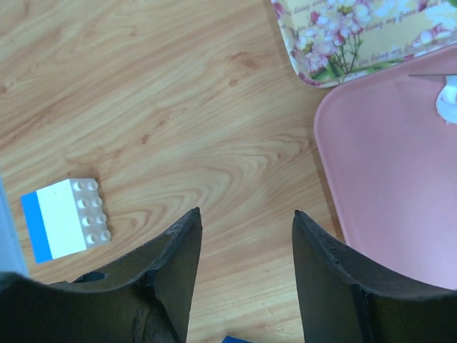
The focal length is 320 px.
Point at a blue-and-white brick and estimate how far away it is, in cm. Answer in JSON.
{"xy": [63, 209], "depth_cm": 27.5}
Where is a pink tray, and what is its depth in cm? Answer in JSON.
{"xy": [435, 181], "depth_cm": 22.6}
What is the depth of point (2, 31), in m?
0.33
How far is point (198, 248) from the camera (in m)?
0.14
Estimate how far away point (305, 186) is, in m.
0.25
